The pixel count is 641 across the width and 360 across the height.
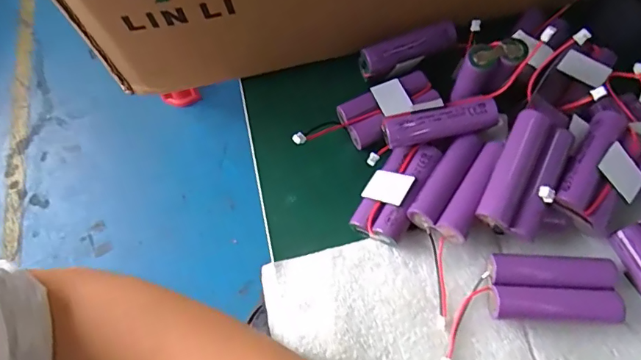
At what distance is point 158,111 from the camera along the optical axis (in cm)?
123.1

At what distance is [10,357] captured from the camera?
0.23 m

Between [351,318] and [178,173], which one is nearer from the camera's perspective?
[351,318]

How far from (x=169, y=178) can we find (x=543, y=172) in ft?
3.56

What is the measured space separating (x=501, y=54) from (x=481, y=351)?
169 mm

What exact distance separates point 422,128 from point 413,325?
114mm

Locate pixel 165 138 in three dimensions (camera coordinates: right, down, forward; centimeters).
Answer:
(-40.1, -10.7, 123.1)

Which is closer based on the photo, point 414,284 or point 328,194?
point 414,284

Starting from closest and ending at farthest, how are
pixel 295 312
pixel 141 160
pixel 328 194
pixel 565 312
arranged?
pixel 565 312 < pixel 295 312 < pixel 328 194 < pixel 141 160

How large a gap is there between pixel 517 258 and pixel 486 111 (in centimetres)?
8.6

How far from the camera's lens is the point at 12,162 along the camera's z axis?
47.23 inches

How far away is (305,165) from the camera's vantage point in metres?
0.33

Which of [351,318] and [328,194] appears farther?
[328,194]

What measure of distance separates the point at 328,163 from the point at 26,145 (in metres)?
1.15

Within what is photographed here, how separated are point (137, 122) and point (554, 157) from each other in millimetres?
1147

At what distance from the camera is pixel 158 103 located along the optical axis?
122.9 centimetres

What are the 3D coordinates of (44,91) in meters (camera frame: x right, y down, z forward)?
(-0.756, -0.243, 1.309)

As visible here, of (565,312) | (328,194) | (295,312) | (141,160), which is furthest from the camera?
(141,160)

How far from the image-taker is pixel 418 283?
0.28m

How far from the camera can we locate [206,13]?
291 millimetres

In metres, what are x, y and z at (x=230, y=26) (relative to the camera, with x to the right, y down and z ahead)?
(-0.058, -0.099, 0.307)

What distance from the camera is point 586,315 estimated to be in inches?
9.98

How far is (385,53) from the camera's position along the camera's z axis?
1.080 feet
